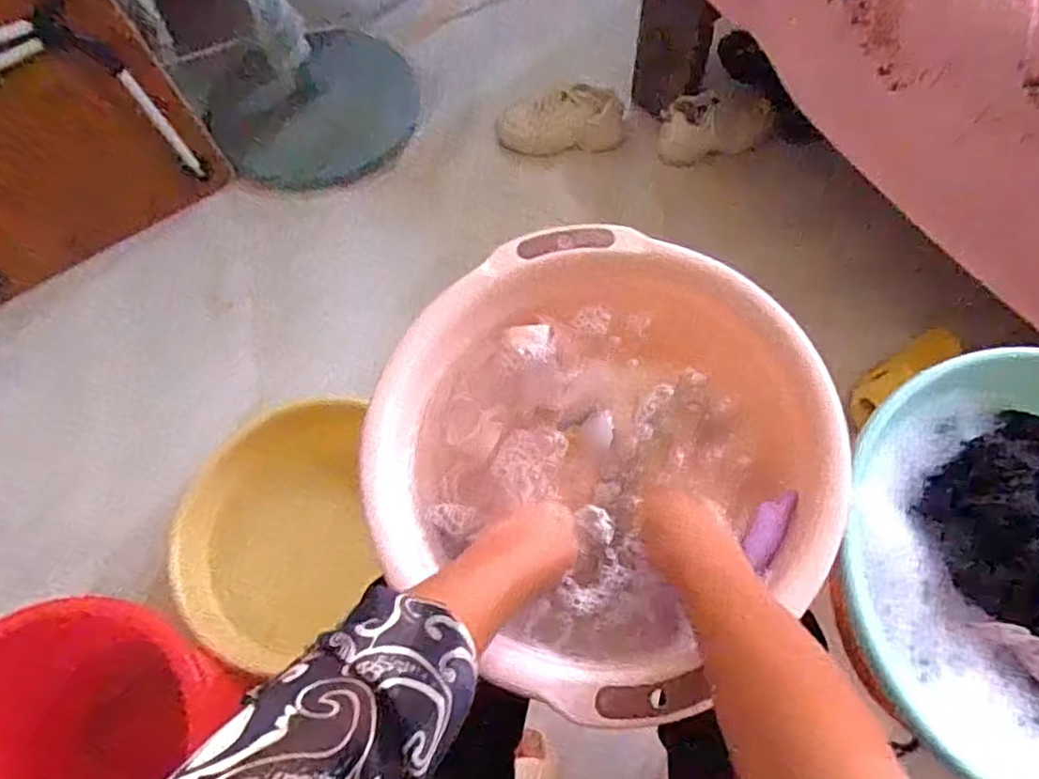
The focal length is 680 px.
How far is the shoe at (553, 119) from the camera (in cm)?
133.2
